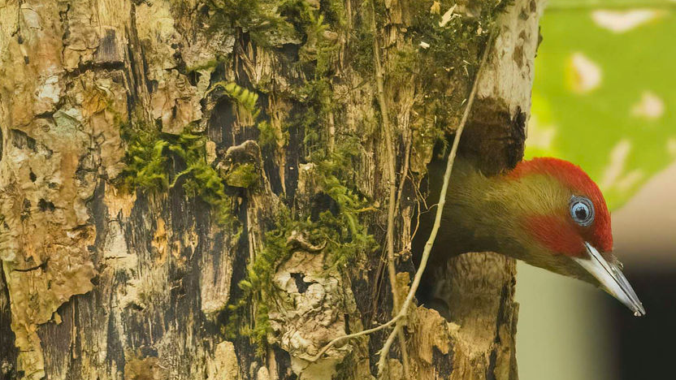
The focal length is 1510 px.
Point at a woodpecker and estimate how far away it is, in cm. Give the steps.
Position in the image: (532, 222)
Endpoints: (430, 185), (641, 304)
Apparent size = √((641 - 430)² + (304 - 185)²) = 242 px
Actual size ≈ 6.6 cm
Distance = focal length · actual size / apparent size = 1510 · 6.6 / 242 = 41.2 cm
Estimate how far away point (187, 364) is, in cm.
32.2
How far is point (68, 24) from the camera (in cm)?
32.4
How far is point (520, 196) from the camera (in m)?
0.41
